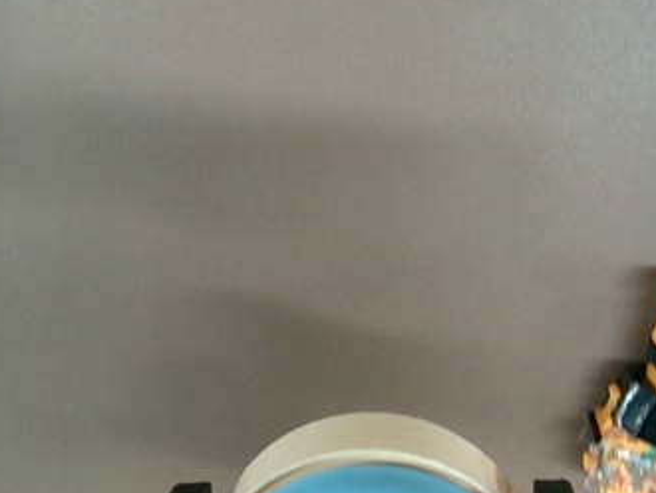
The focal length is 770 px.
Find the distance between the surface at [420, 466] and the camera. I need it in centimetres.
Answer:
about 13.2cm
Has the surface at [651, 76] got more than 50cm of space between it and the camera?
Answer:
no
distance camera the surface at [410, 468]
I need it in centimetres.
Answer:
about 13.1cm
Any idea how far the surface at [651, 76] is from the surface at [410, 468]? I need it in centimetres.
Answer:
about 17.0cm
